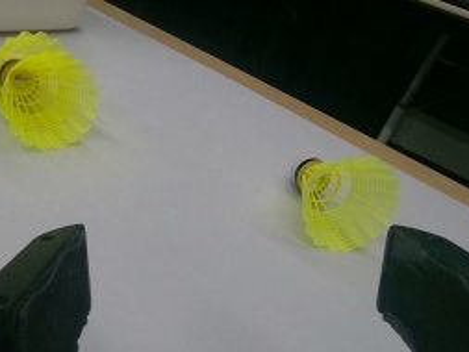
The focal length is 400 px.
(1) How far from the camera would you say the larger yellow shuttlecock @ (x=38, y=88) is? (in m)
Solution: 0.290
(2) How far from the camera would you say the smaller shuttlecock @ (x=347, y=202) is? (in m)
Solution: 0.282
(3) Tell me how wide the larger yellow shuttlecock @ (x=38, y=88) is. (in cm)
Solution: 6.3
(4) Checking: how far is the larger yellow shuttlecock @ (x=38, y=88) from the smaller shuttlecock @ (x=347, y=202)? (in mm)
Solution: 236
